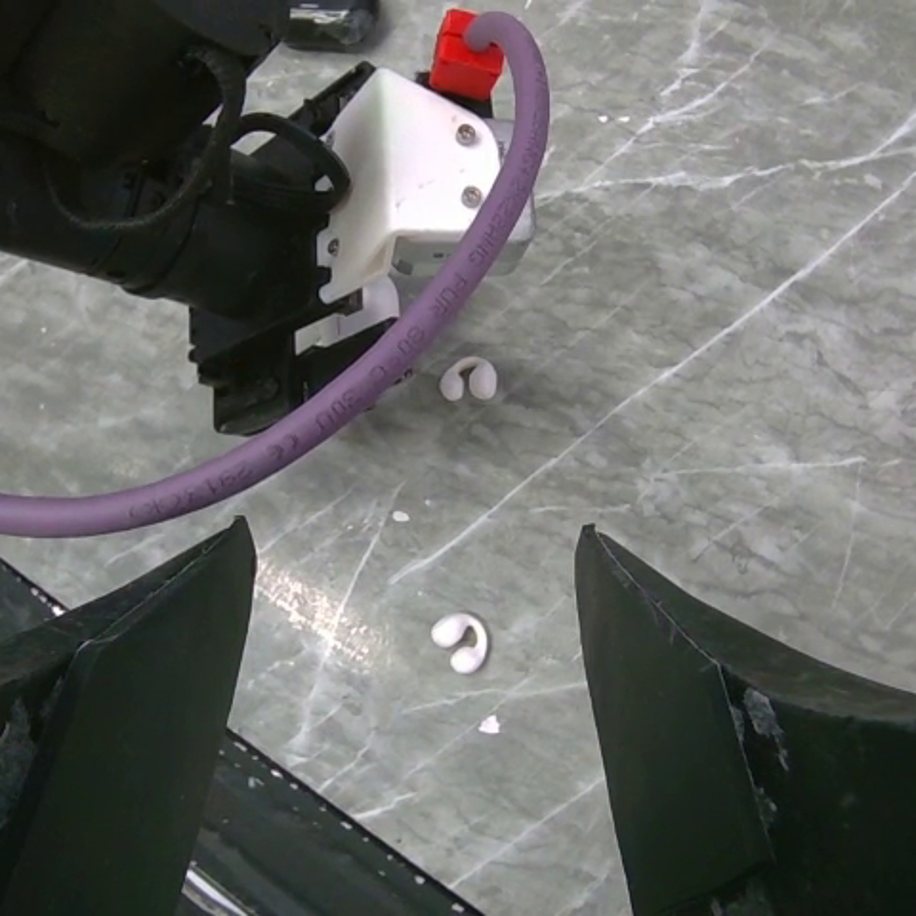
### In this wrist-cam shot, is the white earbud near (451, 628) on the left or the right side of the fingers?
right

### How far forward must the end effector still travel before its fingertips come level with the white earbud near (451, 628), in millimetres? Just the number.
80

